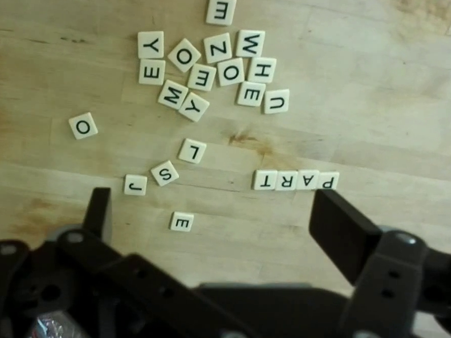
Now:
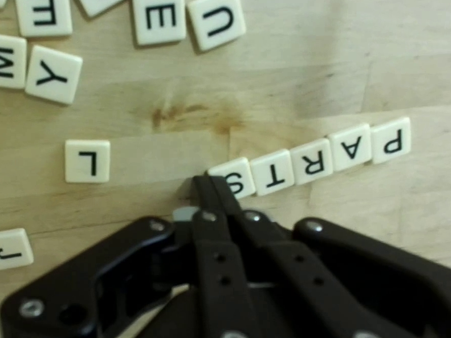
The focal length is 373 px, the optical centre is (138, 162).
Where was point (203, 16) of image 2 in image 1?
[270, 99]
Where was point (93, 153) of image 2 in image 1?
[197, 148]
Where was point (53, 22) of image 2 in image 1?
[204, 84]
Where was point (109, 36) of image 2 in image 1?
[224, 96]
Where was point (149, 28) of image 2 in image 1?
[244, 98]
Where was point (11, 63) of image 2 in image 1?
[178, 97]
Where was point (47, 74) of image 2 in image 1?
[192, 106]
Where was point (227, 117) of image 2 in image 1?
[265, 147]
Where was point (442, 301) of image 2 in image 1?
on the gripper
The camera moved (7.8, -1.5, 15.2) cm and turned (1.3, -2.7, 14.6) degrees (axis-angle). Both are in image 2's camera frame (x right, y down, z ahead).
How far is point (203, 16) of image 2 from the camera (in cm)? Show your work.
Same point in image 1: (270, 99)
Lens distortion: small
With the camera's turn undone = (270, 99) rotated by (-1.3, 2.7, -14.6) degrees = (270, 73)
Disparity in x = 270 - 203 = 67 px
Pixels from centre = 270 - 138 = 132 px
Depth = (focal length * move right - pixels from centre * move ahead) / disparity = (373 * 7.8 - 132 * 15.2) / 67 = (2909.4 - 2006.4) / 67 = 903 / 67 = 13.5 cm
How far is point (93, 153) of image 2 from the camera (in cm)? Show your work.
Same point in image 1: (197, 148)
Lens distortion: small
With the camera's turn undone = (197, 148) rotated by (-1.3, 2.7, -14.6) degrees = (210, 140)
Disparity in x = 210 - 93 = 117 px
Pixels from centre = 210 - 138 = 72 px
Depth = (focal length * move right - pixels from centre * move ahead) / disparity = (373 * 7.8 - 72 * 15.2) / 117 = (2909.4 - 1094.4) / 117 = 1815 / 117 = 15.5 cm
